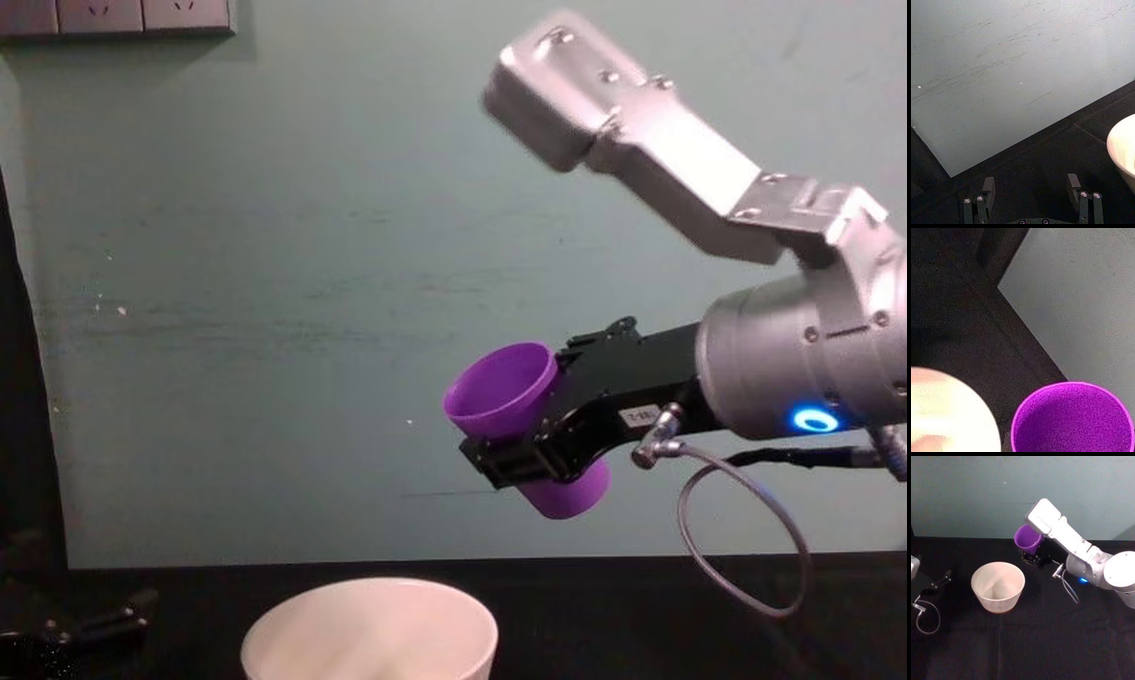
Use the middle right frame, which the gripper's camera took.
[request] Give an estimate of the distance between the cup located at column 1073, row 430 and the spot at column 1012, row 248.
[reply] 734 millimetres.
[request] distance from camera to the spot at column 1012, row 248?
[reply] 842 millimetres.
[request] What's the camera depth reading for the spot at column 955, row 425?
[reply] 326 millimetres.
[request] The cup located at column 1073, row 430 — depth?
[reply] 167 millimetres.
